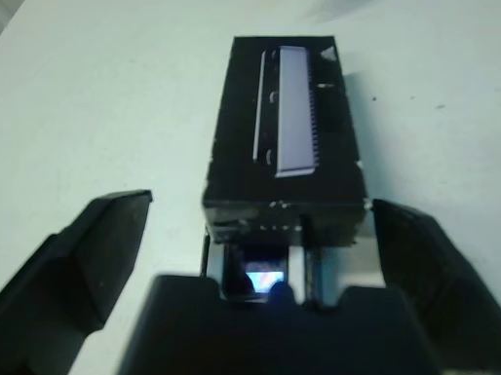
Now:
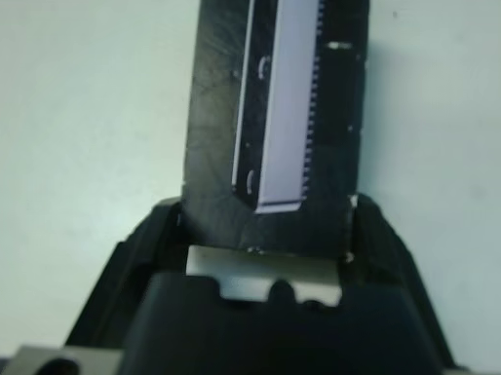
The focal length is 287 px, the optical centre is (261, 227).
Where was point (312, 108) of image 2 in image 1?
moved
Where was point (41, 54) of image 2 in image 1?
[129, 164]
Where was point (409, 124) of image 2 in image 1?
[396, 190]
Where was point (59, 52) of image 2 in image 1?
[140, 161]
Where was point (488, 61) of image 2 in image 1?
[471, 125]
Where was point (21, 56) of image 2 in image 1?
[116, 167]
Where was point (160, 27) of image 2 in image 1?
[205, 137]
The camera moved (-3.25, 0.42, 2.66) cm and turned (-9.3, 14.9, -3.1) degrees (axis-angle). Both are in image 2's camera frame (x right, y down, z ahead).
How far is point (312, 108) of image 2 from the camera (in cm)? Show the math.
Match in image 1: it moved, so can't triangulate
Depth by eye ~ 9.3 cm
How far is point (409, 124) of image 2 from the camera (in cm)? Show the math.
Match in image 1: (396, 190)
Lens distortion: small
Corrected for the turn = (396, 190) rotated by (9.3, -14.9, 3.1) degrees = (319, 151)
Disparity in x = 319 - 409 = -90 px
Pixels from centre = 319 - 261 = 58 px
Depth = (focal length * move right - pixels from centre * move ahead) / disparity = (287 * (-3.25) - 58 * 2.66) / (-90) = (-932.75 - 154.28) / (-90) = -1087.03 / (-90) = 12.1 cm
